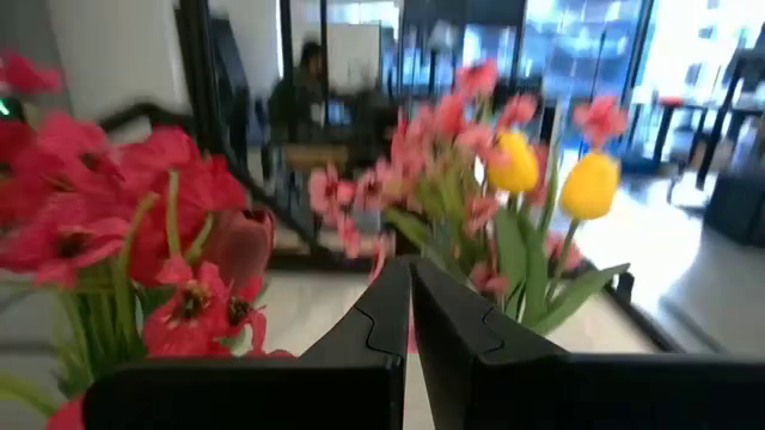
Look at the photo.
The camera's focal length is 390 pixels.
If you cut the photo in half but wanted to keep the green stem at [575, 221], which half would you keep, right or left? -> right
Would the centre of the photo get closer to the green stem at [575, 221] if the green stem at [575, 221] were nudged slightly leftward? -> yes
